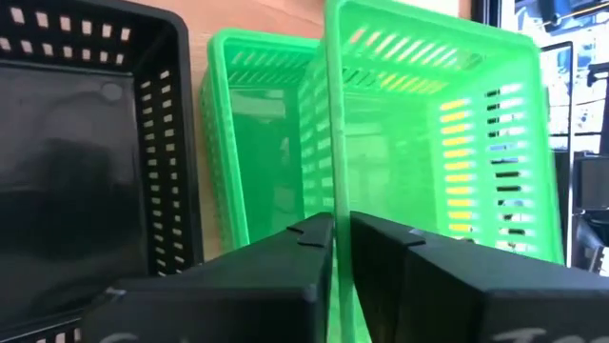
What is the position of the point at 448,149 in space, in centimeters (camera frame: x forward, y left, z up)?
(21.8, -10.0, 1.8)

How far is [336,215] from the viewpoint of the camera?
95mm

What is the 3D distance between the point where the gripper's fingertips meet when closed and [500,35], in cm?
13.9

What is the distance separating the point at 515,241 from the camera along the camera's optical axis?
18.2 centimetres

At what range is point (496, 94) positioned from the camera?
0.620 feet

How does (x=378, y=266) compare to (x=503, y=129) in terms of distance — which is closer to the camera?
(x=378, y=266)

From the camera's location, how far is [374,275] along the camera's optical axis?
0.236 ft

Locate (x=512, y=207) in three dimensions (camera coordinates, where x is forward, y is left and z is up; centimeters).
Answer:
(18.7, -12.6, -2.0)

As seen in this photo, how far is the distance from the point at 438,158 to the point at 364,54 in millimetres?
106

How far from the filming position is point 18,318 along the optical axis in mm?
166

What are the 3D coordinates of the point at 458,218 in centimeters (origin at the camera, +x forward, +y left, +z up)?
(21.2, -10.4, -3.1)

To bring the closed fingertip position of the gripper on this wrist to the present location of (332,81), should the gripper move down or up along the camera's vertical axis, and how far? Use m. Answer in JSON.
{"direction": "up", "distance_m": 0.050}

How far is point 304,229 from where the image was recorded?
77 millimetres

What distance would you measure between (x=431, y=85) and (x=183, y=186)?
0.550 ft

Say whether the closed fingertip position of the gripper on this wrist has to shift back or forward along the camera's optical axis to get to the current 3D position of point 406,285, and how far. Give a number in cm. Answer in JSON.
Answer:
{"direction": "back", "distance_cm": 5.2}

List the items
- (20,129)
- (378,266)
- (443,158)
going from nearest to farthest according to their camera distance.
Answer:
(378,266)
(20,129)
(443,158)

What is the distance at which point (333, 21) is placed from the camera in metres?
0.106

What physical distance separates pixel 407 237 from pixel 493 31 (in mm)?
147

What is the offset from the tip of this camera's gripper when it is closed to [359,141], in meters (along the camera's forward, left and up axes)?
(0.085, -0.023, 0.040)

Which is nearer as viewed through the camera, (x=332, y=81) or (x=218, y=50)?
(x=332, y=81)

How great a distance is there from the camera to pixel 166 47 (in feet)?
0.511

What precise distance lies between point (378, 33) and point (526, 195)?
131mm

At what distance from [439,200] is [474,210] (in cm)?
2.5

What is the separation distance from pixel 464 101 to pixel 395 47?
80 millimetres

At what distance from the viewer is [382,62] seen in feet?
0.549

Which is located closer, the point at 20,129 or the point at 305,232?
the point at 305,232

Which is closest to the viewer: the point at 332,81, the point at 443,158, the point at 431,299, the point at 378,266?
the point at 431,299
